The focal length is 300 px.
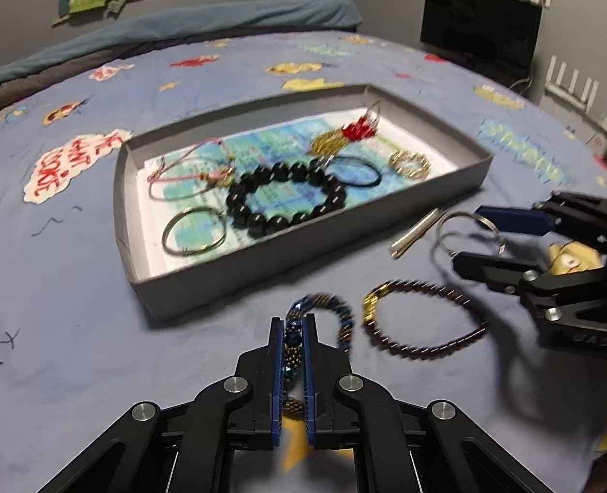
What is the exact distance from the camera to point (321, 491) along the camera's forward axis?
9.5cm

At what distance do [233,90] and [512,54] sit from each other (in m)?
1.39

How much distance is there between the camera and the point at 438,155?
27.5 centimetres

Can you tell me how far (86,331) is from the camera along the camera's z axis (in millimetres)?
139

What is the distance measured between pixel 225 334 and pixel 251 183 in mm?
122

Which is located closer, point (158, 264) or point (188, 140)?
point (158, 264)

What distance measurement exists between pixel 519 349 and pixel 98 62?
3.980ft

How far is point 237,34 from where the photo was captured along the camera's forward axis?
2.926 feet

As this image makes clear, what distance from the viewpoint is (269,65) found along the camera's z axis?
1.747 feet

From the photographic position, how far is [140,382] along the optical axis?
12.2 cm

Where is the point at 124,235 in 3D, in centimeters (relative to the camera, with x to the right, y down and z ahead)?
(-10.9, -0.7, 16.0)

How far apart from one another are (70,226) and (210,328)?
0.17 meters

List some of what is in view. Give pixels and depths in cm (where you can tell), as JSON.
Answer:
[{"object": "pearl hair clip", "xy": [416, 234], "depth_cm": 19.4}, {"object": "silver wire bangle", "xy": [464, 231]}, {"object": "blue cartoon bedsheet", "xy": [28, 321]}, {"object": "rumpled blanket", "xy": [198, 25], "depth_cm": 82.1}, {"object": "grey box lid tray", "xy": [135, 243], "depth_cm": 17.0}, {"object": "dark red bead bracelet", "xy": [425, 326]}]

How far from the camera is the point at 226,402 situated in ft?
0.22

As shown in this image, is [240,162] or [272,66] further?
[272,66]

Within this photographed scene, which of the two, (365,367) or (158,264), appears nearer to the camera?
(365,367)

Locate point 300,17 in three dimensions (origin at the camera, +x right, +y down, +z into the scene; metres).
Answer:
(-0.002, -0.917, 0.934)

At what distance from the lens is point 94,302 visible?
0.15 meters
